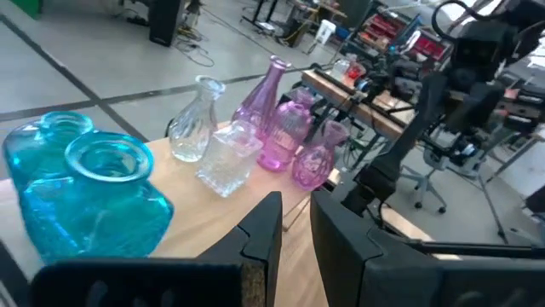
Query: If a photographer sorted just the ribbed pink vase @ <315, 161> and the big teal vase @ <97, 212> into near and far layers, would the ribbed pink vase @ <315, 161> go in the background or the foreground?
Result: the background
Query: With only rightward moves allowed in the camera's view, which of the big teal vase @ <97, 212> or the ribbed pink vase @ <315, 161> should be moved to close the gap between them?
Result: the big teal vase
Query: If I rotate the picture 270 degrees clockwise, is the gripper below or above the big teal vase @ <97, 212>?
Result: above
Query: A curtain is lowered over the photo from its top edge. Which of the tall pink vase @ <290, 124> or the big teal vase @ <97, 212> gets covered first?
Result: the tall pink vase
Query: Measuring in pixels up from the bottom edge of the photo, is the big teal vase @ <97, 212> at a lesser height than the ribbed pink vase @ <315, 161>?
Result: yes
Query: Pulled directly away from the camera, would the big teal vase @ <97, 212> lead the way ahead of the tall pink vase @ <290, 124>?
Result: no
